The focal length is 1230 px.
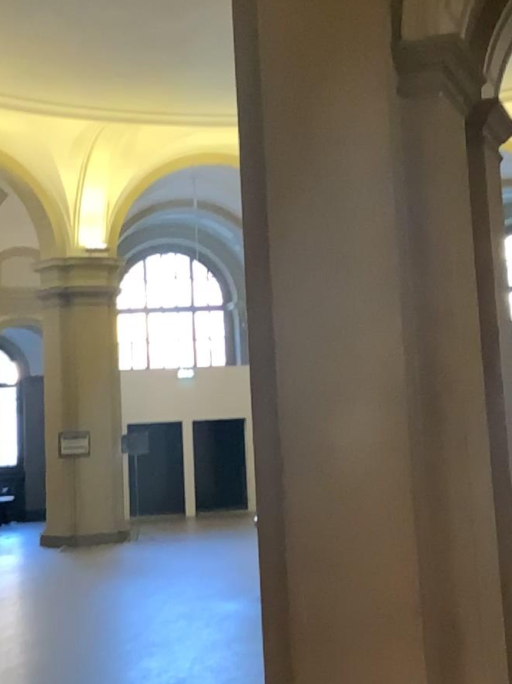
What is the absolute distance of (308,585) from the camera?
15.9 ft

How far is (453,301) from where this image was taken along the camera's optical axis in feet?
15.9

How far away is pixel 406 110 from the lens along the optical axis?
4.87 meters

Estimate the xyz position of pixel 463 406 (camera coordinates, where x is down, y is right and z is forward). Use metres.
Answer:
(0.25, 0.82, 4.88)

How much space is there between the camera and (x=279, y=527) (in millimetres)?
4892

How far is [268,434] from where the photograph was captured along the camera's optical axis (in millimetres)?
4914

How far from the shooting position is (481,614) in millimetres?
4888

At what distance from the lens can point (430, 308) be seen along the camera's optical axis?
15.9 feet

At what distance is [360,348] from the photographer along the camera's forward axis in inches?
190

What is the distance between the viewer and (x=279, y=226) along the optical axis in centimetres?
494
